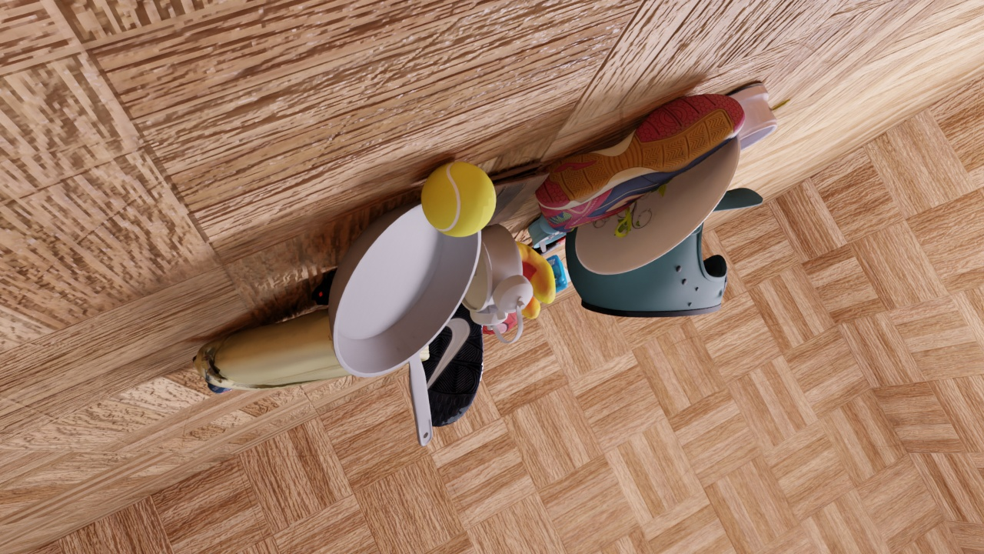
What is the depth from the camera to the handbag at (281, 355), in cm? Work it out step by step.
Opposite edges: (200, 375), (332, 336)
Real span across the line of sight ≈ 16.2 cm
Span in the image = √((332 − 200)² + (375 − 336)²) = 138 px
Focal length ≈ 710 px
Depth = focal length × real span / span in the image = 710 × 16.2 / 138 = 83.3 cm
